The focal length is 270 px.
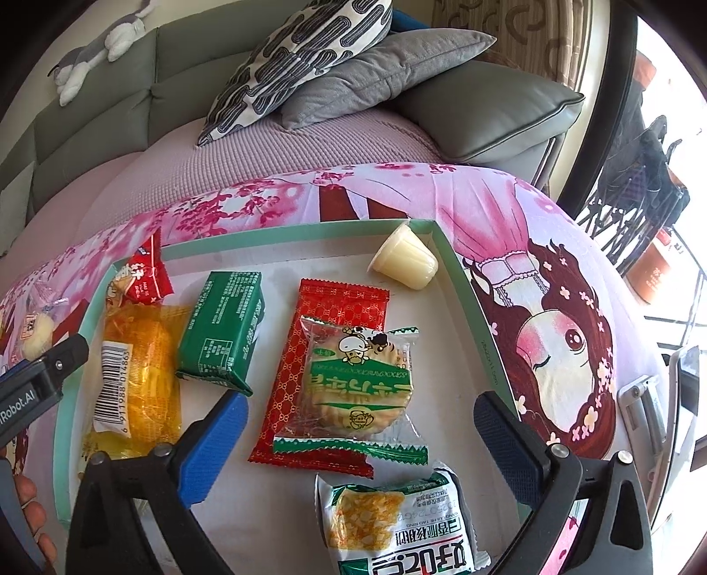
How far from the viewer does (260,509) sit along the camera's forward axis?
0.106 meters

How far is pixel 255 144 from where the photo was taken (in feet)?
1.083

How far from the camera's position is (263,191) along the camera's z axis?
0.837 feet

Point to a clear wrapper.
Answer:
(358, 381)

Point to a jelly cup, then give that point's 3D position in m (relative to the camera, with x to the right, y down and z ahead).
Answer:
(404, 260), at (0.029, -0.033, 0.168)

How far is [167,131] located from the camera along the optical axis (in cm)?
56.1

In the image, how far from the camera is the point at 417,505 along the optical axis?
8.9cm

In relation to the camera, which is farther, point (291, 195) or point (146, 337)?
point (291, 195)

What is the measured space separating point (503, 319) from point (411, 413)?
9.7 cm

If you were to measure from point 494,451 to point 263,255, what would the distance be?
0.192 meters

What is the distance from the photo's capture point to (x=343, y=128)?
35.7cm

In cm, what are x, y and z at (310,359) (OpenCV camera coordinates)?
(-2.2, 2.1, 12.1)

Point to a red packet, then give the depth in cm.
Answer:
(327,309), 16.5 cm

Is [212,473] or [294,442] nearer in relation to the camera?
[212,473]

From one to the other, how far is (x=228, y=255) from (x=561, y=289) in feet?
0.920

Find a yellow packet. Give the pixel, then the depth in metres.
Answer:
(132, 375), 0.101 metres

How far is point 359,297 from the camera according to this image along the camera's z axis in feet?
0.570

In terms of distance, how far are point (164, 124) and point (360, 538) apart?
1.038 m

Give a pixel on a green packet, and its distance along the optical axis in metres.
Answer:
(221, 327), 0.137 metres

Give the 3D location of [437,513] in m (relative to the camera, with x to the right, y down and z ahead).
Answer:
(0.032, 0.083, 0.086)

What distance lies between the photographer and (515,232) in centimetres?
23.0

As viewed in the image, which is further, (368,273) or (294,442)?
(368,273)

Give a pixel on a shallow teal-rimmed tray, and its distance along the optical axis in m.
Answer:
(287,232), 0.188 m
